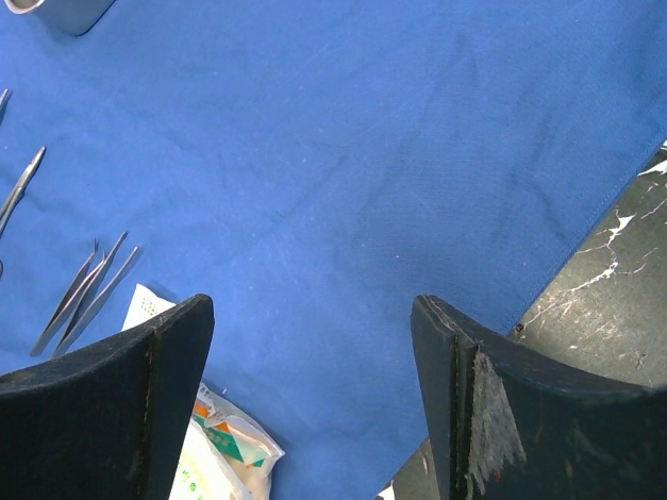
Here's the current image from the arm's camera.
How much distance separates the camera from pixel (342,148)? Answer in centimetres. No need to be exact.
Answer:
27 cm.
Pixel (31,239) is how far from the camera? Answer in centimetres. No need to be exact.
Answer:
37 cm.
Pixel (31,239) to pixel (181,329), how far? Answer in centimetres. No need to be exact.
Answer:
34 cm.
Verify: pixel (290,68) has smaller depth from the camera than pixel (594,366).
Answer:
No.
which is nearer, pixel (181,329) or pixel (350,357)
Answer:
Pixel (181,329).
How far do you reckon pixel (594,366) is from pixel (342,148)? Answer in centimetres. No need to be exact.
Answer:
19 cm.
